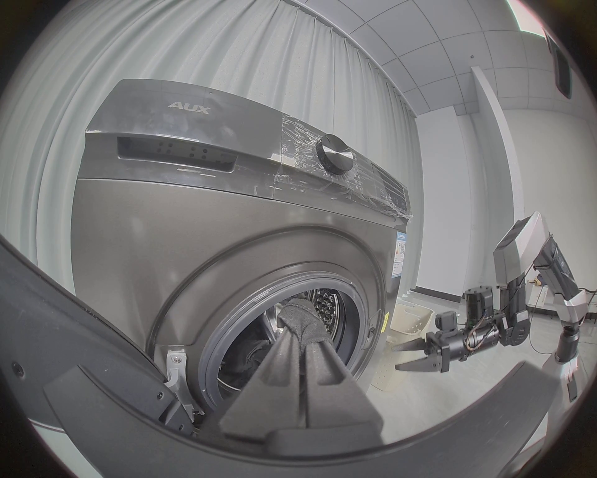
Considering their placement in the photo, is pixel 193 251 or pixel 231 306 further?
pixel 231 306

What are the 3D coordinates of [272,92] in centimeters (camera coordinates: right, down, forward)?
(-14.7, -82.4, 71.8)

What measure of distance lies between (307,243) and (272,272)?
0.203 ft

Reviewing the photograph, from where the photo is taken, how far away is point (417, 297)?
1.928m

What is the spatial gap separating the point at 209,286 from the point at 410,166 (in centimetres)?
249.0

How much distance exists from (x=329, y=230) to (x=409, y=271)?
90.14 inches

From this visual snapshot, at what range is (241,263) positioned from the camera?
0.576ft

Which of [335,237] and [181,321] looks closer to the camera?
[181,321]

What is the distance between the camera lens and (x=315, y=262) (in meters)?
0.234

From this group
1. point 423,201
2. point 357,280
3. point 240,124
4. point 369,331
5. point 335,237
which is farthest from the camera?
point 423,201

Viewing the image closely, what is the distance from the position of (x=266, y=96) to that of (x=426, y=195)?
2.572 metres

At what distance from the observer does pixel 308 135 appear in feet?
0.666

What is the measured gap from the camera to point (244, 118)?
5.99 inches

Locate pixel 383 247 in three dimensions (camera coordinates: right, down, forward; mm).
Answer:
(178, 20, 316)

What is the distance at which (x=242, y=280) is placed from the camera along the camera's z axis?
7.03 inches

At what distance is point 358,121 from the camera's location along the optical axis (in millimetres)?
1124

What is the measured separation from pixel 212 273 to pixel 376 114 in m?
1.930

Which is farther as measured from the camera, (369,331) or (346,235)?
(369,331)

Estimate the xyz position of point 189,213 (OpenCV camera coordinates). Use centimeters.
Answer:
(-10.4, -2.3, 13.6)

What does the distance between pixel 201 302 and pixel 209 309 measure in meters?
0.012

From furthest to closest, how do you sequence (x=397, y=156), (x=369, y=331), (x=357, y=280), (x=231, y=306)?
(x=397, y=156) → (x=369, y=331) → (x=357, y=280) → (x=231, y=306)

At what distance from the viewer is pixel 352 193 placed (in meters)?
0.242

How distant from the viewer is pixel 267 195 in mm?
175
